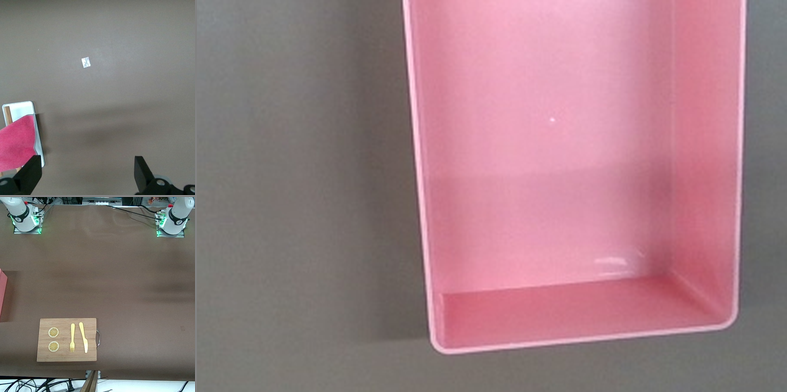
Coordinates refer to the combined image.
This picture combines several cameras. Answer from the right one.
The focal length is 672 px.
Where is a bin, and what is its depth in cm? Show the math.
Pixel: (710, 104)
Endpoints: (413, 138), (742, 112)
Span in the image = √((742 - 413)² + (138 - 112)²) = 330 px
Actual span ≈ 25.6 cm
Depth = focal length × actual span / span in the image = 672 × 25.6 / 330 = 52.1 cm
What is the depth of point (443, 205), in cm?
59.9
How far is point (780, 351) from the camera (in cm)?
63.4
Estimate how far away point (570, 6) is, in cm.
56.2
